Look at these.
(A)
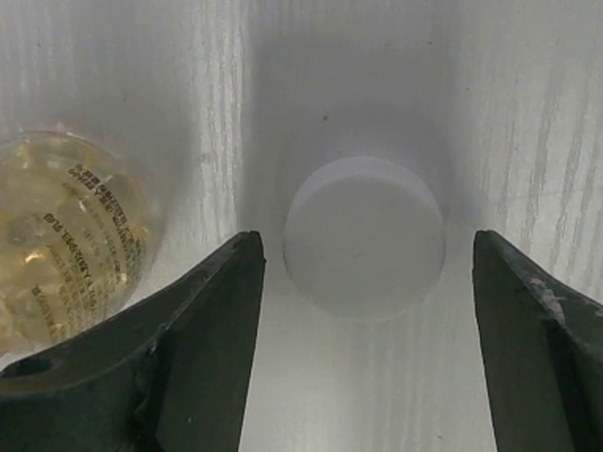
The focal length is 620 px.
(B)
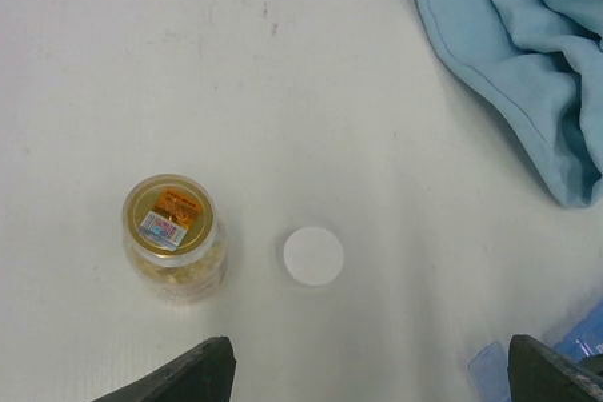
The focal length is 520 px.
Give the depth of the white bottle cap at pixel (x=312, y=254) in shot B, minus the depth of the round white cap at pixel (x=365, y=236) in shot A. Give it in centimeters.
19.5
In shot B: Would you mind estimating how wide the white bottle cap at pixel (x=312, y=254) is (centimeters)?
4.0
